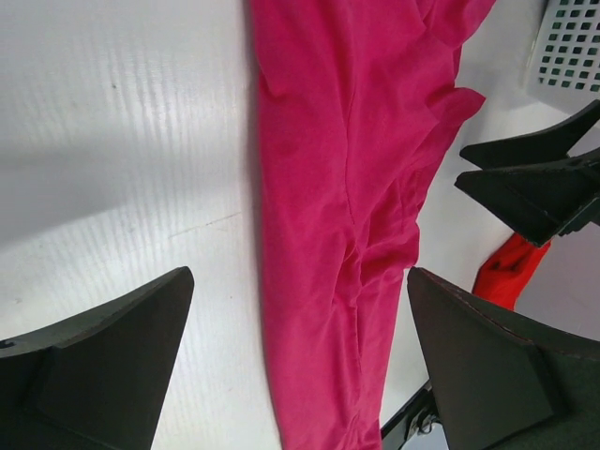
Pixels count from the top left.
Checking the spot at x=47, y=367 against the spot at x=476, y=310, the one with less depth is the spot at x=47, y=367.
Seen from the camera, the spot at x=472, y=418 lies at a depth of nine centimetres.
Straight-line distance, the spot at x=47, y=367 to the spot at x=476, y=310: ten centimetres.
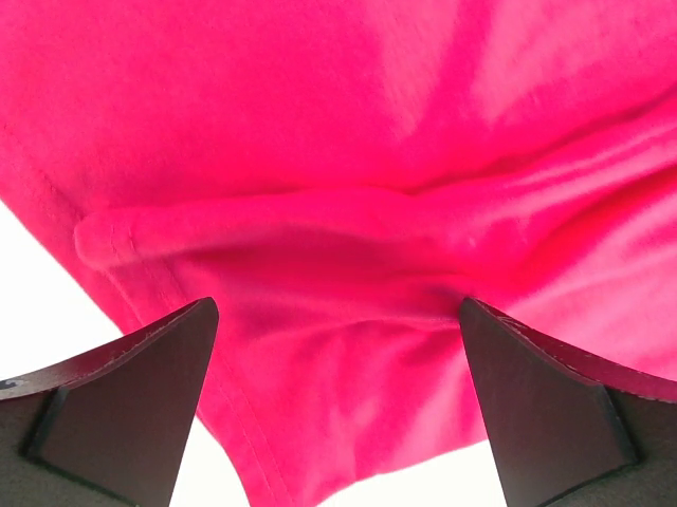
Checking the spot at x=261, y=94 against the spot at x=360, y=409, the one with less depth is the spot at x=261, y=94.
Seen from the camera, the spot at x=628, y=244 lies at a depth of fifteen centimetres.
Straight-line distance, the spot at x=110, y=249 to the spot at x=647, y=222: eighteen centimetres.
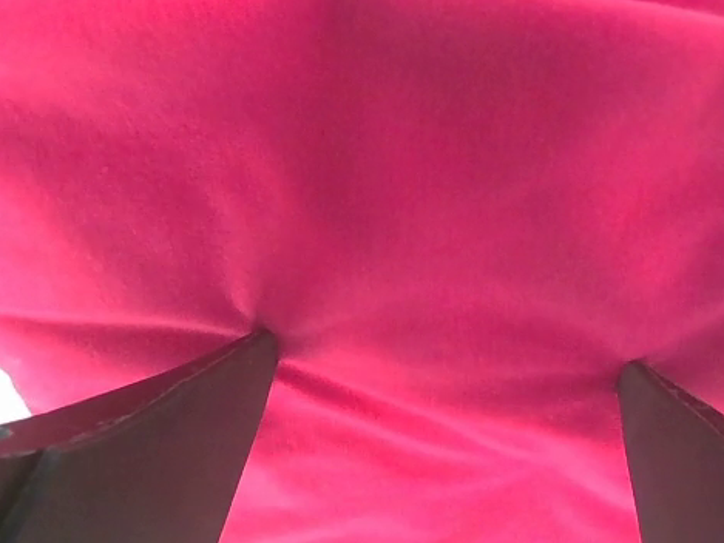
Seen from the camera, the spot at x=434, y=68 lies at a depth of eleven centimetres.
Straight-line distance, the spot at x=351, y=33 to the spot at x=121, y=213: six centimetres.
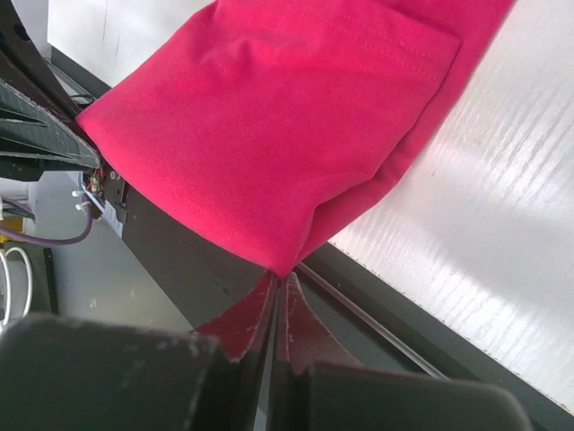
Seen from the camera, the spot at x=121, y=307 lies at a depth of forty-seven centimetres.
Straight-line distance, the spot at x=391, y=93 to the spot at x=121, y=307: forty-four centimetres.
